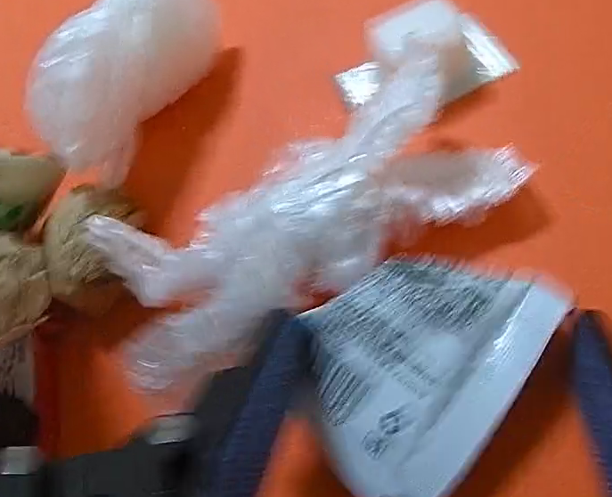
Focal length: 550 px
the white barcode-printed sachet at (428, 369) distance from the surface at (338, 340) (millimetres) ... 22
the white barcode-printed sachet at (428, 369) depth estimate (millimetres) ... 110
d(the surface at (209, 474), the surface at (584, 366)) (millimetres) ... 71
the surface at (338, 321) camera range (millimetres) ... 123
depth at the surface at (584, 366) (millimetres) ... 96
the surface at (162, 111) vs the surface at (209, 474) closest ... surface at (209, 474)
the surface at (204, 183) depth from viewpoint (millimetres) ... 171
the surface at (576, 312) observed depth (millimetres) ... 119
